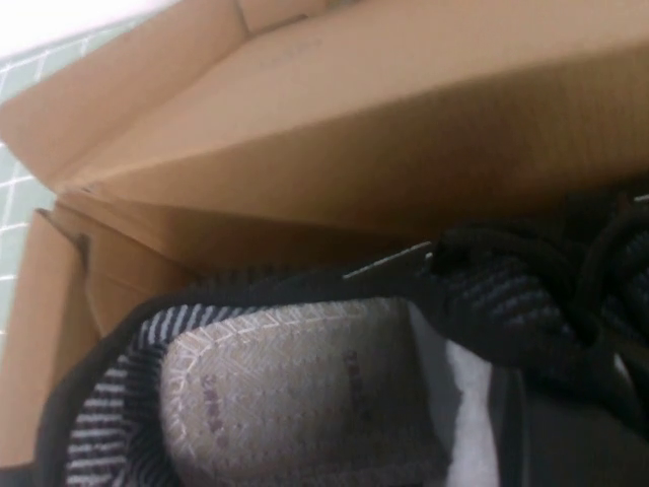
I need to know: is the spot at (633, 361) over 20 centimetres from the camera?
No.
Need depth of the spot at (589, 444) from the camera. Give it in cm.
7.7 centimetres.
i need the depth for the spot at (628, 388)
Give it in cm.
9.2 centimetres.
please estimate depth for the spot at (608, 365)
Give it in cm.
9.7 centimetres.
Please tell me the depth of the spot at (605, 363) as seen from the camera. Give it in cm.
9.8 centimetres.
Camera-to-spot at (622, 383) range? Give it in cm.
9.3 centimetres.
